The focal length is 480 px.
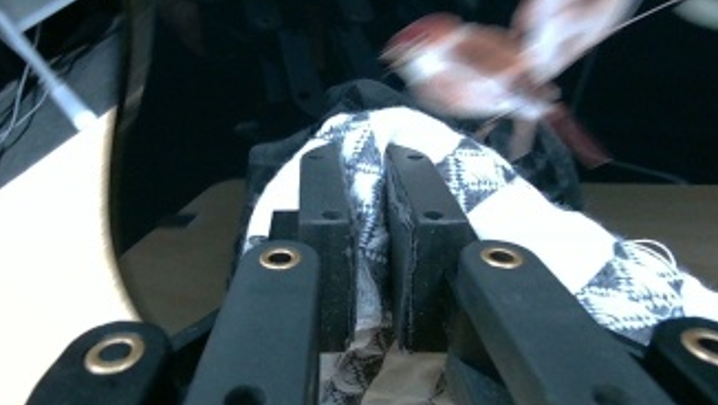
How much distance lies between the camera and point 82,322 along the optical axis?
10.78 inches

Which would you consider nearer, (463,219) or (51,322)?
(463,219)

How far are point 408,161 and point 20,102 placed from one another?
213.3cm

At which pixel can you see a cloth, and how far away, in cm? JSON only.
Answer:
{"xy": [525, 227], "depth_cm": 9.5}

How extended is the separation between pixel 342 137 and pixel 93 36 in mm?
2248

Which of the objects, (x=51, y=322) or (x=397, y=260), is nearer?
(x=397, y=260)

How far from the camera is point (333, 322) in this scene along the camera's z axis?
8.2 cm

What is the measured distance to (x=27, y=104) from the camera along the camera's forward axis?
173.9 cm

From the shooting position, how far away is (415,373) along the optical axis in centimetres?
9.5

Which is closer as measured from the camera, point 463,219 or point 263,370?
point 263,370

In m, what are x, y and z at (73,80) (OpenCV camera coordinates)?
(-1.121, -0.481, 1.795)

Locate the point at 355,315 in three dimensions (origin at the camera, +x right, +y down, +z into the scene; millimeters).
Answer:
(-1, 20, 84)

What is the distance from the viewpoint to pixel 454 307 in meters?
0.079

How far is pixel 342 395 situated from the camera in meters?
0.096

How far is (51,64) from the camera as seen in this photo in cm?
184.0

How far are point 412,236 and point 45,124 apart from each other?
194.6cm

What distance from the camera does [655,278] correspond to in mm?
88
